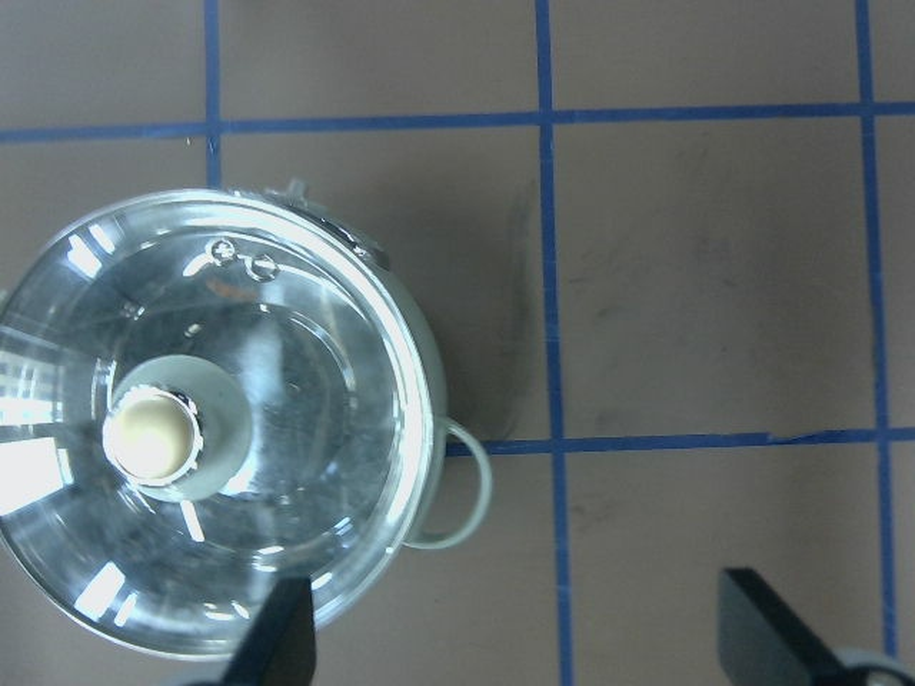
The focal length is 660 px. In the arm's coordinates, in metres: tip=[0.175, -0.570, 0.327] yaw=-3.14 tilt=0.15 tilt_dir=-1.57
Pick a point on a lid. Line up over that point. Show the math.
Lid: pixel (218, 429)
Going straight down, the gripper lands at: (483, 464)
Offset right in the image ≈ -0.124 m
Offset up in the image ≈ 0.028 m
Image right, in the arm's axes = (cos(yaw), sin(yaw)) = (cos(-3.14), sin(-3.14)) = (-1.000, -0.002)
Image up, in the arm's axes = (-sin(yaw), cos(yaw)) = (0.002, -1.000)
Move = offset right × image right + offset up × image up = -0.124 × (-1.000, -0.002) + 0.028 × (0.002, -1.000) = (0.124, -0.028) m
Goal = tip + move = (0.175, -0.570) + (0.124, -0.028) = (0.299, -0.598) m
Distance to move = √(0.124² + (-0.028)²) = 0.127 m
Already lined up (within 0.02 m)? 0.127 ≥ 0.02, so no
